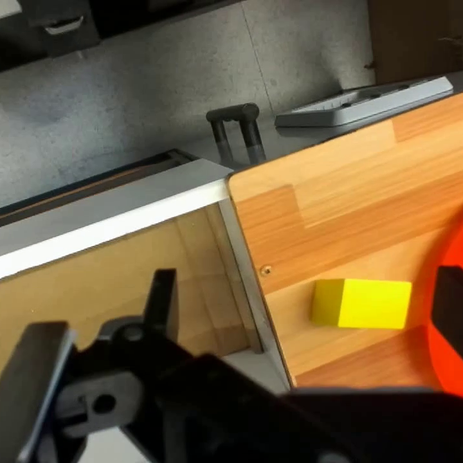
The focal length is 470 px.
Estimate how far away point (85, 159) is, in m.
0.79
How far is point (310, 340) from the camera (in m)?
0.31
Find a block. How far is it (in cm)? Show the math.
Pixel: (354, 303)
Opposite edges: (313, 301), (407, 306)
Apparent span = sqrt((407 - 313)^2 + (306 - 301)^2) = 94 px
Actual span: about 5.7 cm
Depth = focal length * actual span / apparent span = 470 * 5.7 / 94 = 28.5 cm
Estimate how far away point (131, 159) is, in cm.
80.7
